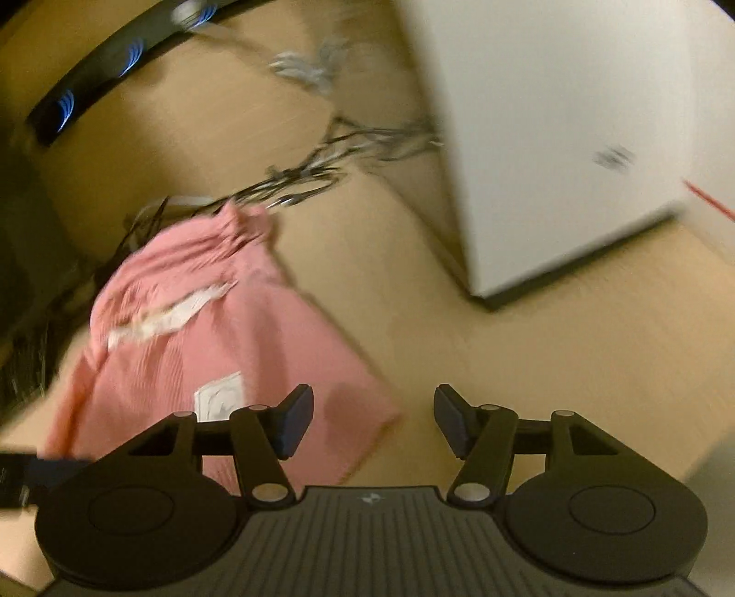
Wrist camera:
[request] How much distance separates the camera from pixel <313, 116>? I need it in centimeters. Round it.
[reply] It's about 48 cm away.
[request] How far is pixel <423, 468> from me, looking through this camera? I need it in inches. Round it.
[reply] Approximately 6 in.
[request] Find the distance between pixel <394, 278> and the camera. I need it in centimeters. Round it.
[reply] 27 cm or so.
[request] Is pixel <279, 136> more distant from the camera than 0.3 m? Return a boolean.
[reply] true
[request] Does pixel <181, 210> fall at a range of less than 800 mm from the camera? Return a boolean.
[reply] true
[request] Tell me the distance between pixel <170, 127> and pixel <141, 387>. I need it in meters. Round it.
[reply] roughly 0.44 m
